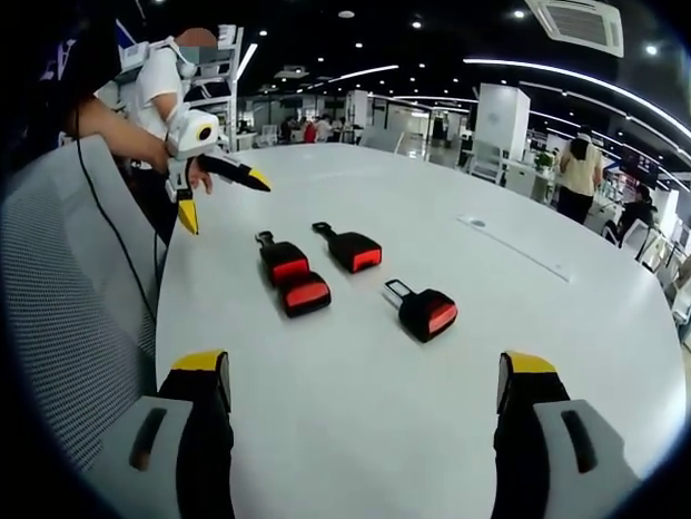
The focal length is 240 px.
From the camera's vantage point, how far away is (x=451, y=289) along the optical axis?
1.001 ft

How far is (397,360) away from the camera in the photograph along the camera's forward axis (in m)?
0.209

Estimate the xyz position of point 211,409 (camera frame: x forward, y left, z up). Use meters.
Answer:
(0.068, 0.053, -0.059)

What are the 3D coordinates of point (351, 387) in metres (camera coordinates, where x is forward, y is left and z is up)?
(0.184, -0.004, -0.111)

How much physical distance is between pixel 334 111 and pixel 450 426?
7.904m

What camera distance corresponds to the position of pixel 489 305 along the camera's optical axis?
0.275 metres

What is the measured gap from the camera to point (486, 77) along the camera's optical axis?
345.5cm

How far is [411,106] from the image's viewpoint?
600.9 centimetres

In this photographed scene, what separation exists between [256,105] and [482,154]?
20.807 feet

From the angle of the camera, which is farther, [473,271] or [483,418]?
[473,271]

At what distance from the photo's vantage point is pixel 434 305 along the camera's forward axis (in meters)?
0.232

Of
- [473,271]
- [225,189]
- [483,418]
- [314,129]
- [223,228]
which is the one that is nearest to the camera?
[483,418]

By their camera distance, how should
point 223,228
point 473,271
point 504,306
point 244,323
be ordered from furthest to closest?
point 223,228, point 473,271, point 504,306, point 244,323

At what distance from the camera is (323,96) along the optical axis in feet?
20.193

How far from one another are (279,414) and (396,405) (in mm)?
97

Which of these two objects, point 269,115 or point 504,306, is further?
point 269,115

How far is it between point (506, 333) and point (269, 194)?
25.37 inches

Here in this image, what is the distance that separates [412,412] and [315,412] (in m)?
0.080

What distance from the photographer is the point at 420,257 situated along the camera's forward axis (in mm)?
376

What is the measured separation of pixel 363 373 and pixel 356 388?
1.7 centimetres

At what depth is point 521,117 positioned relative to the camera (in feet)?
10.347

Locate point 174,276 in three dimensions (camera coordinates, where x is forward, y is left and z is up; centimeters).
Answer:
(29.7, 26.7, -2.7)

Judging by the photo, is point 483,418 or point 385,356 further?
point 385,356
